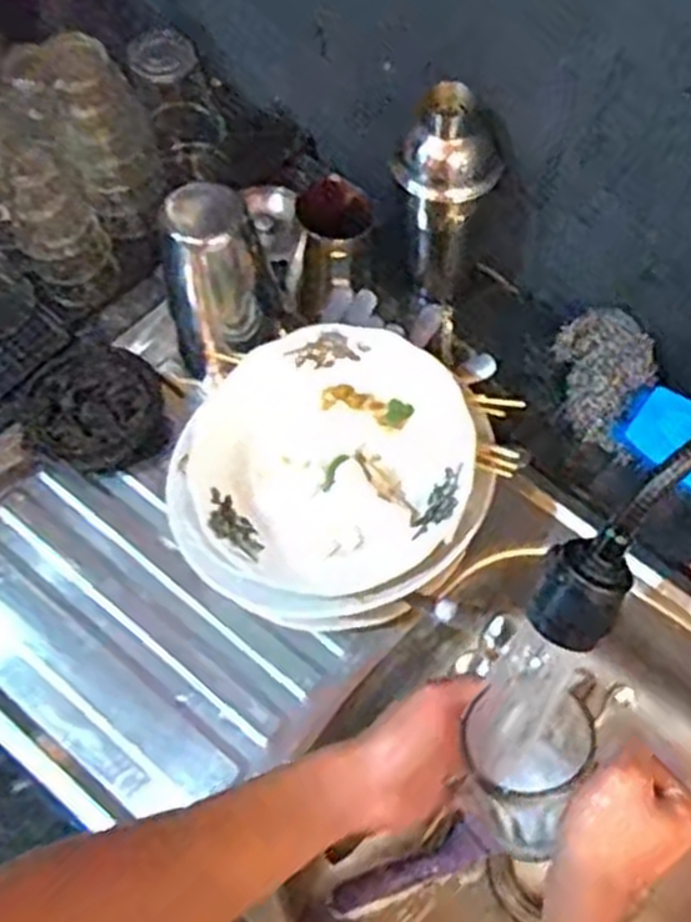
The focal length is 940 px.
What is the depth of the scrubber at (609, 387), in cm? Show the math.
Edges: (607, 307), (607, 452)
Real size ≈ 11.9 cm
Apparent size = 452 - 307 = 145 px
Depth = focal length * real size / apparent size = 940 * 11.9 / 145 = 77.1 cm
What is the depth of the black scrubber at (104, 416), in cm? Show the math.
Edges: (20, 417), (168, 418)
Real size ≈ 11.6 cm
Apparent size = sqrt((168 - 20)^2 + (418 - 417)^2) = 148 px
Depth = focal length * real size / apparent size = 940 * 11.6 / 148 = 73.7 cm
